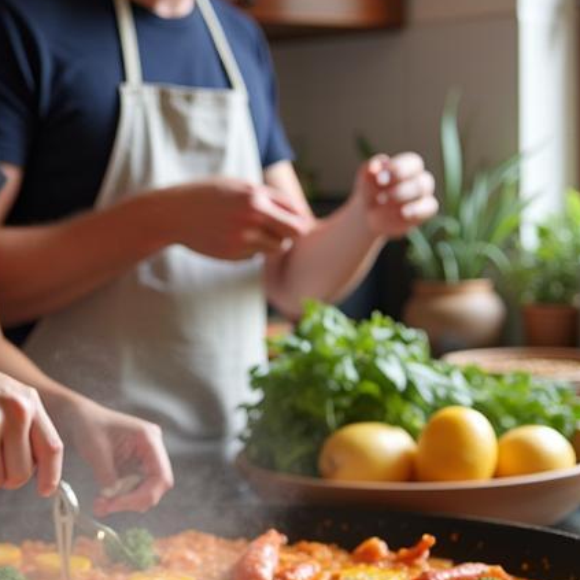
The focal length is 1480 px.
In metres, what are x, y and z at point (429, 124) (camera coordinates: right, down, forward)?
(0.40, -0.48, 4.42)

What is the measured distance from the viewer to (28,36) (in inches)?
94.6

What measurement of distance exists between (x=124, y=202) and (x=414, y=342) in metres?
0.51

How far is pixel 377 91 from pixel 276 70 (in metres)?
0.43

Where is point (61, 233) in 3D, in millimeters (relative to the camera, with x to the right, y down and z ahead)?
(-360, -89, 2317)

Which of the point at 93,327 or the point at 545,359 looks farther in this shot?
the point at 545,359

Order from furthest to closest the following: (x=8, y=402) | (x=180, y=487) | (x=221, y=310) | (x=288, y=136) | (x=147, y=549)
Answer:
(x=288, y=136), (x=221, y=310), (x=180, y=487), (x=147, y=549), (x=8, y=402)

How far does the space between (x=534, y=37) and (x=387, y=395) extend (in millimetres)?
2424

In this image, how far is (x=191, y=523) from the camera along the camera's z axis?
1942 millimetres

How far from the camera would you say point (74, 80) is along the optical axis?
7.98ft

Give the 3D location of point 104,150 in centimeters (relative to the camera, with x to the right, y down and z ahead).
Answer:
(-31, -24, 248)

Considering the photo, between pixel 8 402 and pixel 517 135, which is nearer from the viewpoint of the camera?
pixel 8 402

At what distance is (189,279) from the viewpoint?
2535 mm

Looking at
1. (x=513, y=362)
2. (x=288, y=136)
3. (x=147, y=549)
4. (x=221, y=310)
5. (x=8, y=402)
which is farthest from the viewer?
(x=288, y=136)

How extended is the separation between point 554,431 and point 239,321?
737mm

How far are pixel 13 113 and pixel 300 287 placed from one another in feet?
2.06

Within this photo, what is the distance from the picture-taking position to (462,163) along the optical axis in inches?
172

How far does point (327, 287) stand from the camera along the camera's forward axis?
264 centimetres

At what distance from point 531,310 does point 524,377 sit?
5.76 ft

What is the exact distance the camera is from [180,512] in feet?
6.56

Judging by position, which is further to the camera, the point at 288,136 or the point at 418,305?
the point at 288,136

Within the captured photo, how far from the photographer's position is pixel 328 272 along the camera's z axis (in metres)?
2.62

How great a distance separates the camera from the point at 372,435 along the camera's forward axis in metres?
1.94
